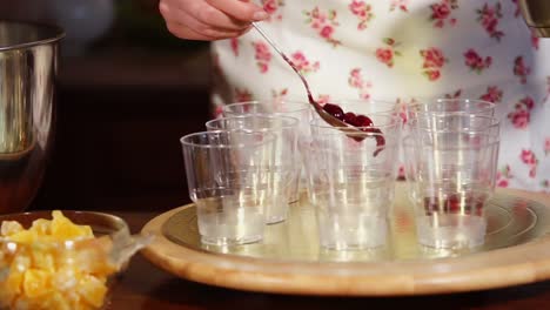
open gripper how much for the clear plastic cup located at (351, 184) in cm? Maybe 7 cm.
